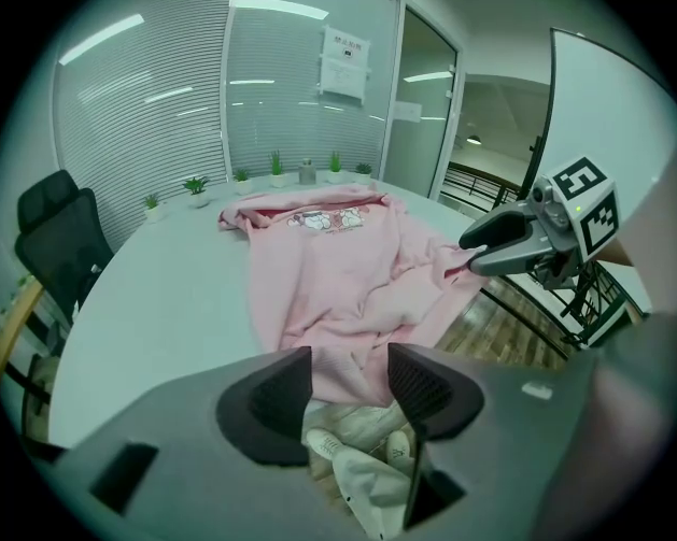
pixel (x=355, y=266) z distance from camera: 196 millimetres
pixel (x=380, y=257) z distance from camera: 210 millimetres
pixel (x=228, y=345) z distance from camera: 125 millimetres
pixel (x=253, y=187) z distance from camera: 551 millimetres
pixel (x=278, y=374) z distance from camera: 59 millimetres
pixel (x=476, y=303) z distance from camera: 1218 millimetres
